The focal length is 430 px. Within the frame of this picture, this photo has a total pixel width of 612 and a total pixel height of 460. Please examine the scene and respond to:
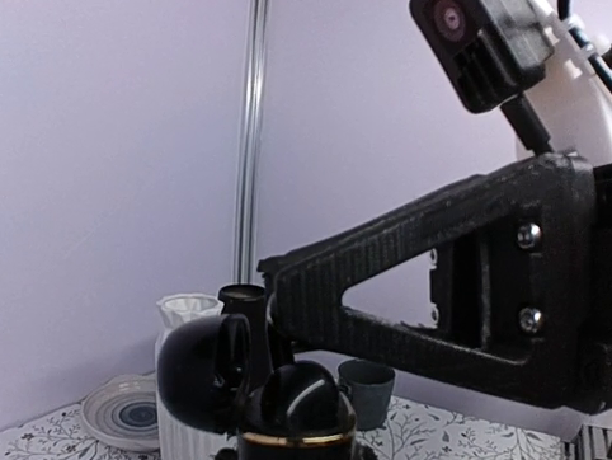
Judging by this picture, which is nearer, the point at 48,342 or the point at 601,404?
the point at 601,404

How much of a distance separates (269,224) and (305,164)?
0.490ft

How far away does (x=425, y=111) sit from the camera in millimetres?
716

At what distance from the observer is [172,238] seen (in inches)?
30.04

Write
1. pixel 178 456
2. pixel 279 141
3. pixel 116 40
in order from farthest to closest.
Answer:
pixel 279 141, pixel 116 40, pixel 178 456

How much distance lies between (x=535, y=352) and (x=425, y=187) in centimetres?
66.1

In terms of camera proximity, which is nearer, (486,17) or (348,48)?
(486,17)

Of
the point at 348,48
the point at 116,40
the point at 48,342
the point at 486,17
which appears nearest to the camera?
the point at 486,17

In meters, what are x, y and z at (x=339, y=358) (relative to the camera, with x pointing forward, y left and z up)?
(0.850, -0.069, -0.261)

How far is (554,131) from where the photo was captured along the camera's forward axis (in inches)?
4.98

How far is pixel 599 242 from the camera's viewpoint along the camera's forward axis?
9.3 centimetres

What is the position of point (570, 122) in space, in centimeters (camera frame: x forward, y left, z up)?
(12.1, -8.6, 3.5)

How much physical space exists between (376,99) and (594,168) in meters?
0.69

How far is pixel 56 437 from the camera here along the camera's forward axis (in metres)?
0.50

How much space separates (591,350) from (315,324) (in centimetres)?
7.0

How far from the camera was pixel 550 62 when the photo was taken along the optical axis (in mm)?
120

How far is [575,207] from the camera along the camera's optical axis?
3.69 inches

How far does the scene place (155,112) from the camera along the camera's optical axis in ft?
2.27

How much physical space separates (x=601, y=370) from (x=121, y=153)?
0.69 meters

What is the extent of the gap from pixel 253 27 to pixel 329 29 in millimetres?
176

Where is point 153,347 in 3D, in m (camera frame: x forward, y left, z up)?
(0.744, 0.282, -0.215)

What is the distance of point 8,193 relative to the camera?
485 mm

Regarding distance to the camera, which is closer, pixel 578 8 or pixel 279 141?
pixel 578 8
